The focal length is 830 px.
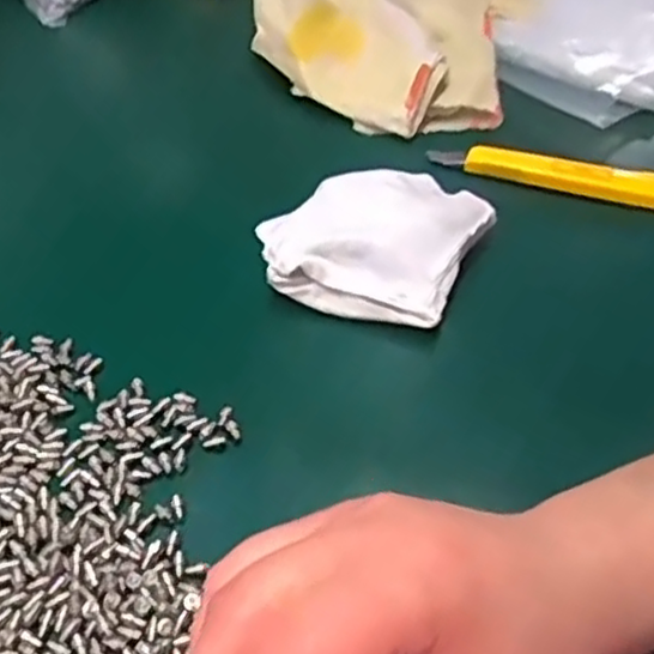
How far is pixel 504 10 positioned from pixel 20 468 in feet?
1.389

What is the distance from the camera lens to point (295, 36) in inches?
20.30

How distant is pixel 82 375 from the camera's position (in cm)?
36.6

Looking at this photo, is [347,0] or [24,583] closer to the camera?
[24,583]

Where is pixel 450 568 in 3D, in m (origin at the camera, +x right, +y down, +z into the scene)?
(0.029, 0.057, 0.192)

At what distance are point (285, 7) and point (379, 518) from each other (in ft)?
1.328

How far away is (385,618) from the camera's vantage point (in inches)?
7.14

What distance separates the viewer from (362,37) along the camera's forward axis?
51.3 centimetres

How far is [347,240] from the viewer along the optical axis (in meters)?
0.399

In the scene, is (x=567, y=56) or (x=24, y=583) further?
(x=567, y=56)

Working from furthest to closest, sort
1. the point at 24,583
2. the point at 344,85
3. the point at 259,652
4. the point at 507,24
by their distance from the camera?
the point at 507,24 → the point at 344,85 → the point at 24,583 → the point at 259,652

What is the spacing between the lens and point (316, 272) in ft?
1.299

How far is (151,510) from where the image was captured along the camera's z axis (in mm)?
320

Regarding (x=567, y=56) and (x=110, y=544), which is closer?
(x=110, y=544)

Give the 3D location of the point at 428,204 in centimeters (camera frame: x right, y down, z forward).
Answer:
(4.9, -5.9, 41.6)

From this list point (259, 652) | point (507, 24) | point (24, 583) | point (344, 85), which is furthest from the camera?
point (507, 24)

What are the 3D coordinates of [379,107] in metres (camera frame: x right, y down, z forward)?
(0.030, -0.128, 0.502)

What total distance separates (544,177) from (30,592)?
1.104 feet

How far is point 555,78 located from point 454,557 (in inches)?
16.46

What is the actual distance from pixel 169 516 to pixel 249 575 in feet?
0.413

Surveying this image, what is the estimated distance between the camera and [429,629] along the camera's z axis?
18.5 centimetres

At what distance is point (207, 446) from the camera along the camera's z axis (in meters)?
0.343

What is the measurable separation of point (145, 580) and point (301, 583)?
0.406 ft
